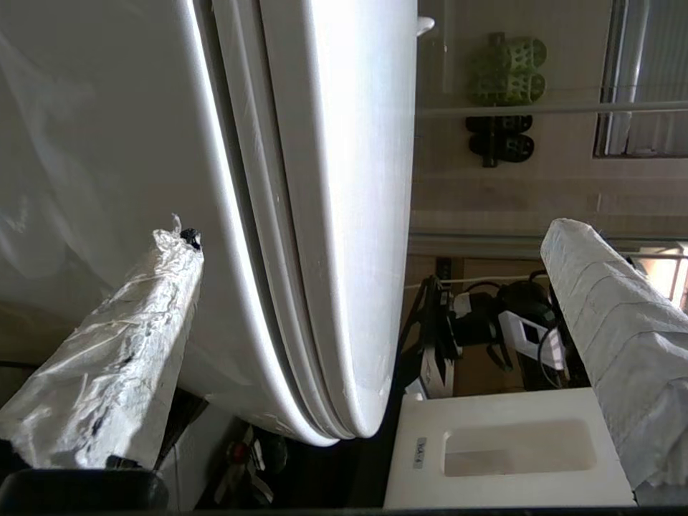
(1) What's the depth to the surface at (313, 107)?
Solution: 16.8 cm.
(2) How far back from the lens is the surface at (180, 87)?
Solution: 16.5 cm.
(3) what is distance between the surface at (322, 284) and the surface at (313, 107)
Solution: 7.7 cm.
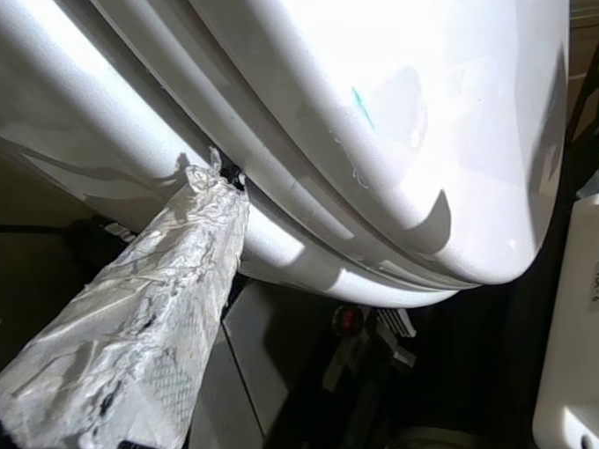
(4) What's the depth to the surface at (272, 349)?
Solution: 41.4 cm.
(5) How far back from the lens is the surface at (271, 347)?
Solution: 41.4 cm.
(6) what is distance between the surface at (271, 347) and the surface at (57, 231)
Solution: 28.6 cm.
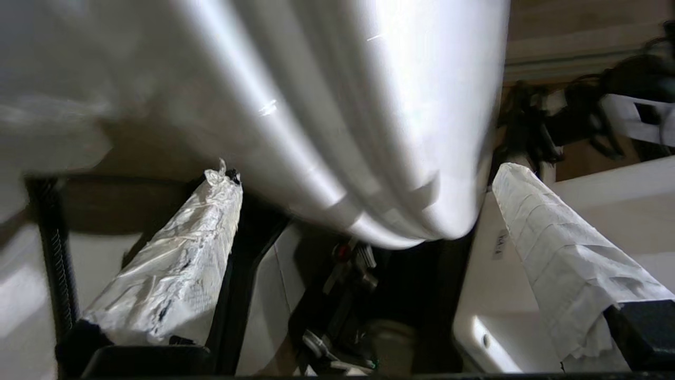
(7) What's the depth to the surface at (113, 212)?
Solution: 51.3 cm.
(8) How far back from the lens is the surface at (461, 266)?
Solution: 33.5 cm.
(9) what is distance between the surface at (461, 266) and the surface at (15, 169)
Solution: 56.3 cm.
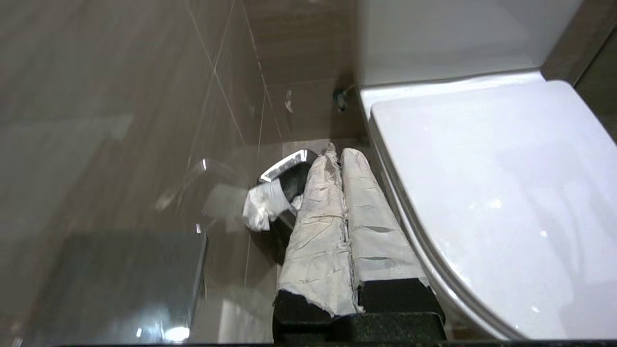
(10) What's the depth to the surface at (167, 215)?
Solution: 35.9 cm.
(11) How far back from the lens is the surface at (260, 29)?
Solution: 85.1 cm.
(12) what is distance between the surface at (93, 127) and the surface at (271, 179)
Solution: 50.2 cm.
